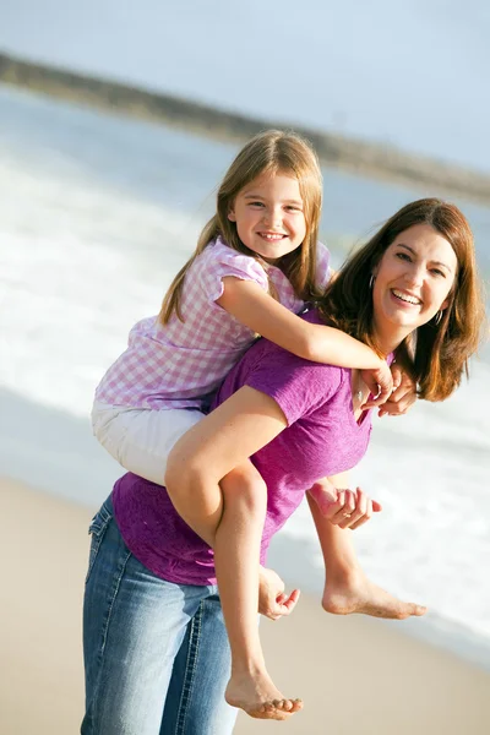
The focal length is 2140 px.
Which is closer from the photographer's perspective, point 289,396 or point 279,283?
point 289,396

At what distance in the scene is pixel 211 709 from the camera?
14.6 ft

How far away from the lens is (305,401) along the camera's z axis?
397cm

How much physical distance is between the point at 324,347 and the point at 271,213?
677 millimetres

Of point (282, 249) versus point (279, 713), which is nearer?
point (279, 713)

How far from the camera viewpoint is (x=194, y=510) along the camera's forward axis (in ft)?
13.3

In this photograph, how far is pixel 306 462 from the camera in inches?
161

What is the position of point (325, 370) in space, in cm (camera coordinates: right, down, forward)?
(15, 1, 408)

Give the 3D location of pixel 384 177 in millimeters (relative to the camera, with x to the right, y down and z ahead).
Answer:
(3151, -4317, 48583)

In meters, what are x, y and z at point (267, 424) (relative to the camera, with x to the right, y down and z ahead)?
(0.04, 0.10, 3.92)

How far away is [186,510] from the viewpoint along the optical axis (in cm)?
407

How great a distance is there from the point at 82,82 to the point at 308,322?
6337 cm

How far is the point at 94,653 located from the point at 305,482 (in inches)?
21.7

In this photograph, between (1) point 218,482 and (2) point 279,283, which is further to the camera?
(2) point 279,283

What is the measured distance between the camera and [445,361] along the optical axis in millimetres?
4686

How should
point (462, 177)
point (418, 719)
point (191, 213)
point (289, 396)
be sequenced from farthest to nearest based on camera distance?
1. point (462, 177)
2. point (191, 213)
3. point (418, 719)
4. point (289, 396)

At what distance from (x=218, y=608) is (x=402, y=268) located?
31.3 inches

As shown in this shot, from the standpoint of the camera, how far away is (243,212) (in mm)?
4768

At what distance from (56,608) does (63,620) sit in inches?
5.4

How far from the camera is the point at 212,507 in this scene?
13.3 feet

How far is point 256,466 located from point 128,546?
0.33 meters

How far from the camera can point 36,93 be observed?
6055 centimetres

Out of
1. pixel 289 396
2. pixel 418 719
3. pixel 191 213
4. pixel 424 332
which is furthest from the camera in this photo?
pixel 191 213
